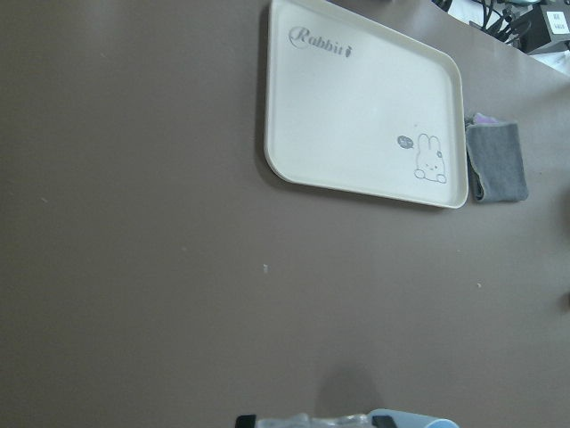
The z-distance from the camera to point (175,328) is 34.3 cm.
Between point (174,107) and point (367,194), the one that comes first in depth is point (174,107).
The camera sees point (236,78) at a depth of 40.9 cm.
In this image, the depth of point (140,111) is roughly 35.5 cm.
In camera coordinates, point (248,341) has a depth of 37.5 cm.
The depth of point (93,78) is 33.9 cm.
